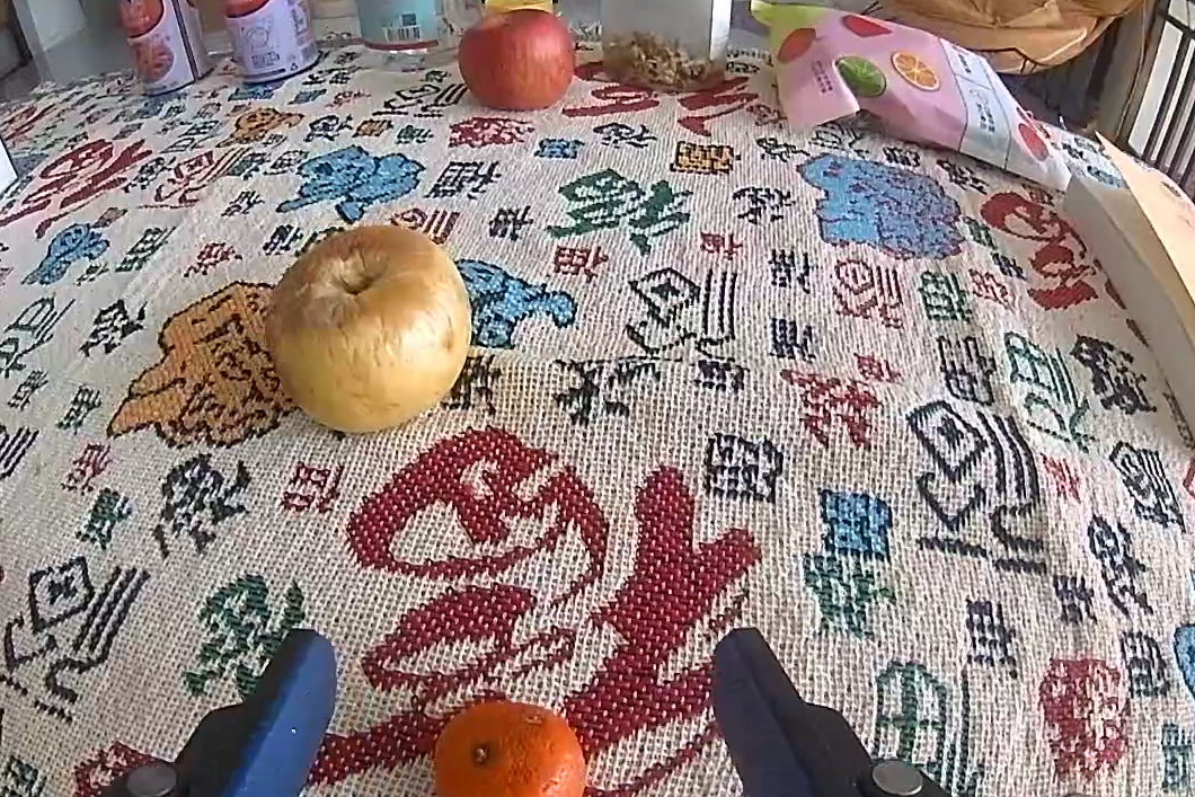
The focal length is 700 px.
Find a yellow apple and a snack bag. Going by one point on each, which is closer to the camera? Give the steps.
Yellow apple: pixel (368, 324), depth ≈ 18.7 cm
Snack bag: pixel (837, 64), depth ≈ 31.3 cm
Depths: 18.7 < 31.3
Closer to the camera: yellow apple
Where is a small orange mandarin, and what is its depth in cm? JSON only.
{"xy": [505, 761], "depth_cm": 13.5}
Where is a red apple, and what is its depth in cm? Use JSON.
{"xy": [518, 59], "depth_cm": 33.6}
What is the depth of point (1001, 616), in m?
0.167
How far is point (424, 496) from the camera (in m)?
0.209
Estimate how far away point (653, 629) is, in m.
0.178
